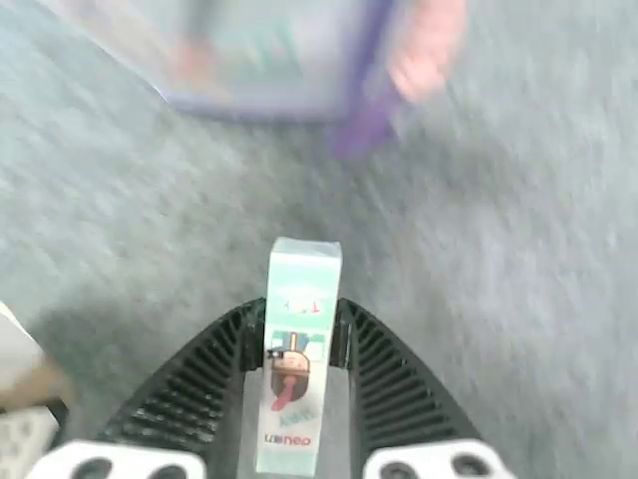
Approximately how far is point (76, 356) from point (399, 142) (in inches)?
8.80

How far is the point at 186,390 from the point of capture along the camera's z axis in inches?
3.64

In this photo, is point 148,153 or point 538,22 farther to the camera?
point 538,22

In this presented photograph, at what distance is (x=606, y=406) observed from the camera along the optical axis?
0.796ft

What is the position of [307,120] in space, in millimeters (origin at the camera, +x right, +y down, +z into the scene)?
(-14, -76, 287)

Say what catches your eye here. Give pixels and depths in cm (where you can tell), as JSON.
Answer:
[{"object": "pouch", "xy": [260, 70]}, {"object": "small mint-green eraser box", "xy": [296, 370], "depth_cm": 11.8}]

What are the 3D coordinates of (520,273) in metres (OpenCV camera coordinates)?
(0.112, 0.020, 0.263)

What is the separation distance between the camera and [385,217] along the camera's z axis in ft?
0.89

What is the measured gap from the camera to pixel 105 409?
23.6 centimetres

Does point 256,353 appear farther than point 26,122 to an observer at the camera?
No

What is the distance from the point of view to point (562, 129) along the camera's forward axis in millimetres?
292

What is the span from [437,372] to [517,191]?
12.2cm

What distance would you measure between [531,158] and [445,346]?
5.23 inches

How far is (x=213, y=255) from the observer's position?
26.1 cm

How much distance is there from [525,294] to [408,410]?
0.20m

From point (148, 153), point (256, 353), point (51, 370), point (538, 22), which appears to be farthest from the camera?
point (538, 22)

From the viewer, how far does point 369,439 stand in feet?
0.27

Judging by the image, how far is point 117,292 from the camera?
0.25 metres
